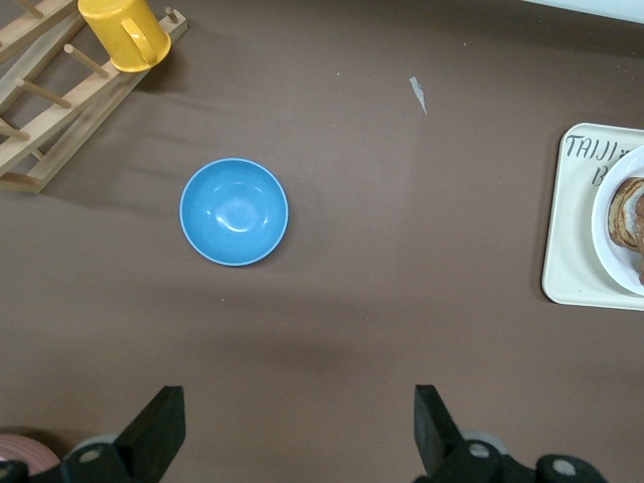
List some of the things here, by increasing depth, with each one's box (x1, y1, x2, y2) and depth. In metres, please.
1. yellow mug: [78, 0, 171, 72], 0.413 m
2. wooden mug rack: [0, 0, 188, 193], 0.507 m
3. blue bowl: [180, 158, 288, 266], 0.527 m
4. bread slice: [608, 177, 644, 253], 0.553 m
5. white tray: [542, 124, 644, 311], 0.580 m
6. white plate: [591, 146, 644, 296], 0.585 m

